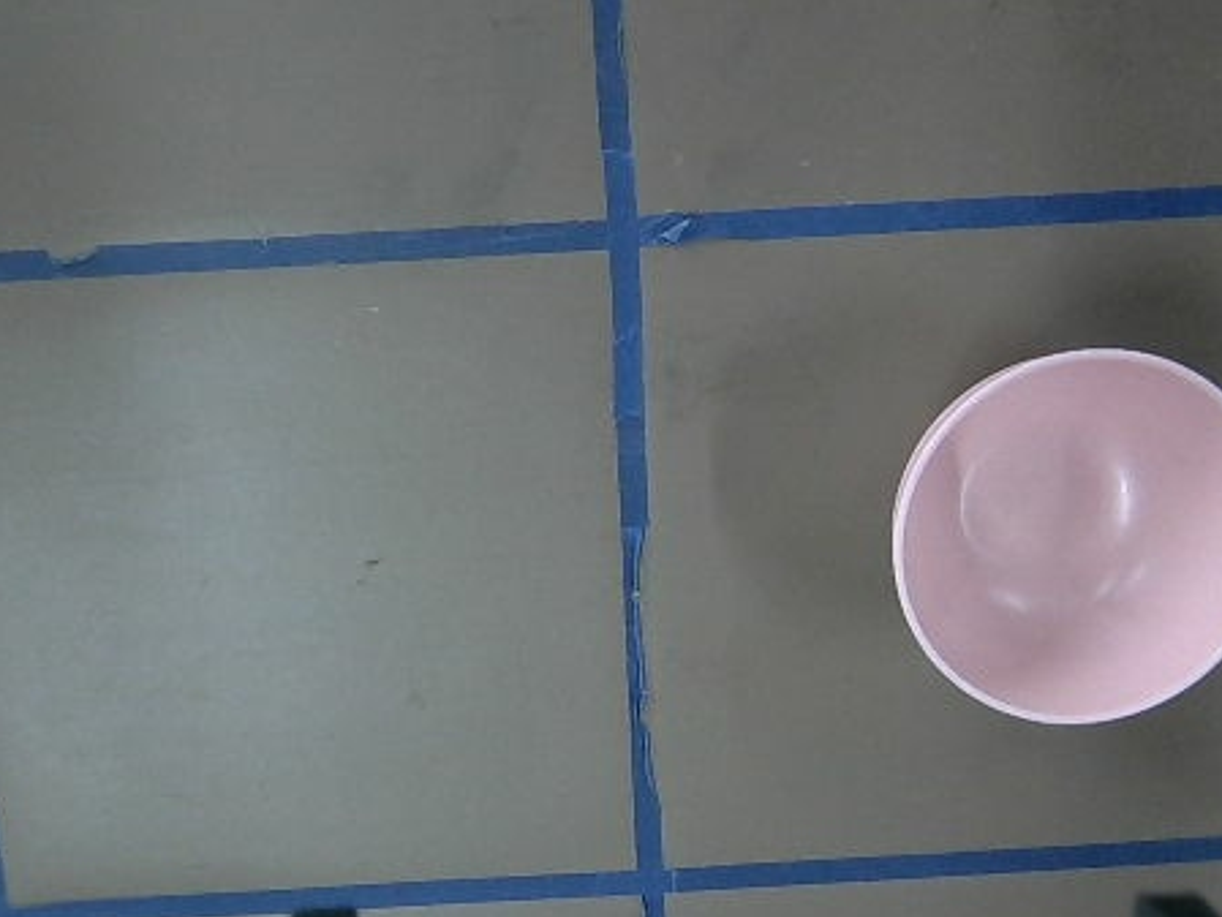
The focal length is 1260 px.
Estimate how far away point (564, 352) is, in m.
0.425
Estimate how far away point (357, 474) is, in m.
0.432
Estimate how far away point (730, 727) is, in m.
0.457
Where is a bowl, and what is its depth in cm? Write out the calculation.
Pixel: (1090, 504)
Opposite edges: (1085, 349), (1085, 722)
Size in the image = 722 - 349 = 373 px
True size ≈ 11.8 cm
Distance from the camera = focal length * true size / size in the image = 1260 * 11.8 / 373 = 39.9 cm
